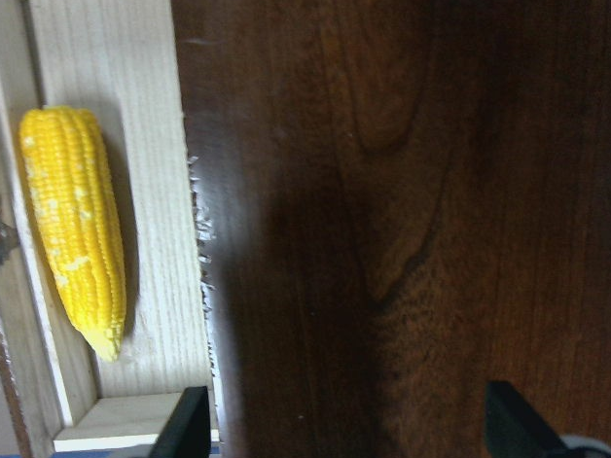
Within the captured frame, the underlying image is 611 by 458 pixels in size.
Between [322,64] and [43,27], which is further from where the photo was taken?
[43,27]

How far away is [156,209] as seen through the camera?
1.091 feet

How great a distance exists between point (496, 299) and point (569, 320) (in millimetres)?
48

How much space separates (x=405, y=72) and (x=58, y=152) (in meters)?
0.211

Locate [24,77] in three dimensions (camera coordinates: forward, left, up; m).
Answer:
(0.302, 0.188, 0.102)

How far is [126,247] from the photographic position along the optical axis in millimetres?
338

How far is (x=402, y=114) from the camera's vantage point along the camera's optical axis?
0.781 feet

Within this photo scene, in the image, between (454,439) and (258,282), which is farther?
(454,439)

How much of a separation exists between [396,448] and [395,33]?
0.795 feet

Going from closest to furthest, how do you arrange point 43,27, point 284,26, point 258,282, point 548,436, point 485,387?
point 548,436 → point 284,26 → point 258,282 → point 485,387 → point 43,27

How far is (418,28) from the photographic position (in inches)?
9.04

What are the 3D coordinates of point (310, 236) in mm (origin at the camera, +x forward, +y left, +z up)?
(249, -3, -4)

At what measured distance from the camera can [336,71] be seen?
23.2 centimetres

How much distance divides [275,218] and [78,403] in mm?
226

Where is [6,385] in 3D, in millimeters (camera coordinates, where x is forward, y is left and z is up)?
(292, 194, -102)

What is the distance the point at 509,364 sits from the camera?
0.271 meters

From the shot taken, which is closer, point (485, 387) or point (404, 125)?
point (404, 125)

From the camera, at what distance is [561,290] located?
0.862 feet

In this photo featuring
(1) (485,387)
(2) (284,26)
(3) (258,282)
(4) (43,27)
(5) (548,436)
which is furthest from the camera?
(4) (43,27)

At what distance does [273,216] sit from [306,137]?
0.046 meters

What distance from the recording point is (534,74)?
0.237 meters

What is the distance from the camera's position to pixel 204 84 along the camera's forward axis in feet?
0.756

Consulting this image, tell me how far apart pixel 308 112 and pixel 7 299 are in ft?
0.735
